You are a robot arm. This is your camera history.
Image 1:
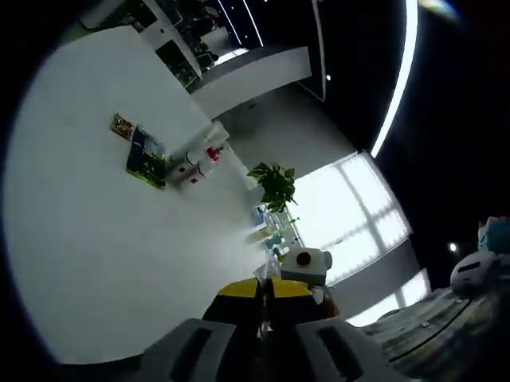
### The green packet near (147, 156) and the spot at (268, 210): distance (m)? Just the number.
1.12

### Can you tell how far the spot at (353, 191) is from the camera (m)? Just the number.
2.41

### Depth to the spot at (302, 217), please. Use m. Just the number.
2.51

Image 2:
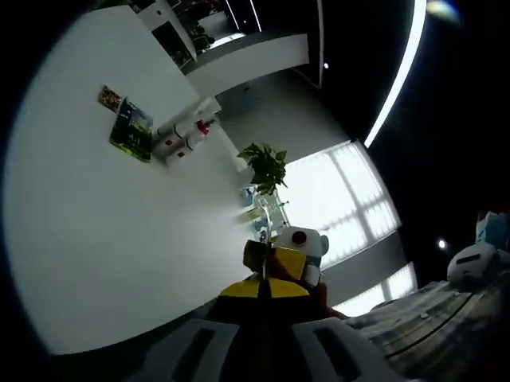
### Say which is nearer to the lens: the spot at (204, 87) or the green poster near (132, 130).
green poster near (132, 130)

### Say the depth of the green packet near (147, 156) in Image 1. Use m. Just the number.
0.31

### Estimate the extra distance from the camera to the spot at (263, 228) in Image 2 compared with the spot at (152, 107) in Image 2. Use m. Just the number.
0.73

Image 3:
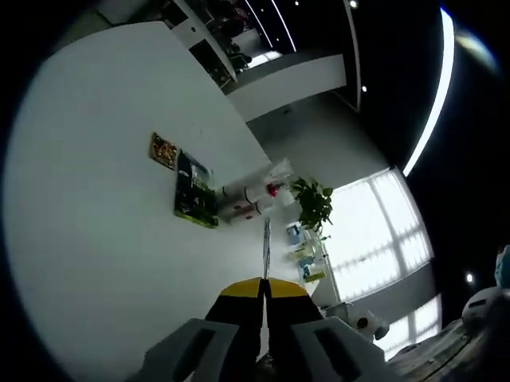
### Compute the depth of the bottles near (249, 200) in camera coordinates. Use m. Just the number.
0.34

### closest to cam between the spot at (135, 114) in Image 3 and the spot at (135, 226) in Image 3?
spot at (135, 226) in Image 3

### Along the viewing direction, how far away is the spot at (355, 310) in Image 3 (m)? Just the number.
1.78

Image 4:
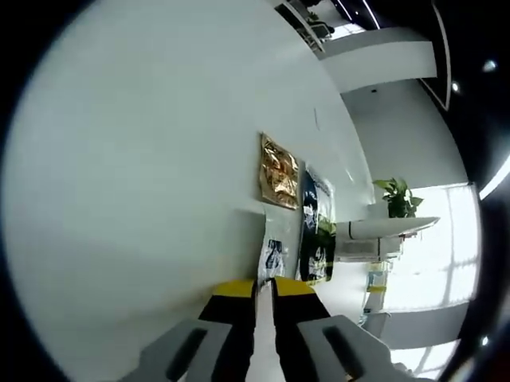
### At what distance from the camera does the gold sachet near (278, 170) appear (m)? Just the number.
0.16

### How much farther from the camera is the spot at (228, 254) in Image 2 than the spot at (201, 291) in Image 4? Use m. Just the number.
0.43

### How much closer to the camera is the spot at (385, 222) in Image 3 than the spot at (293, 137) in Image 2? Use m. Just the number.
0.63

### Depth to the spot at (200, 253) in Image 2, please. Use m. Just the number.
0.37

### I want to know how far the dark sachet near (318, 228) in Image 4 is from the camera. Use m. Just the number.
0.20

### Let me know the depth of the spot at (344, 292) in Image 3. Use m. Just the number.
1.97

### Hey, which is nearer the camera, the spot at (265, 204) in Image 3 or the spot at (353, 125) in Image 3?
spot at (265, 204) in Image 3

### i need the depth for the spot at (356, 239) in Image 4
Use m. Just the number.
0.22

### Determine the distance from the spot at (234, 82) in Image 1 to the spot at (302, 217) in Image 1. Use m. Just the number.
2.43

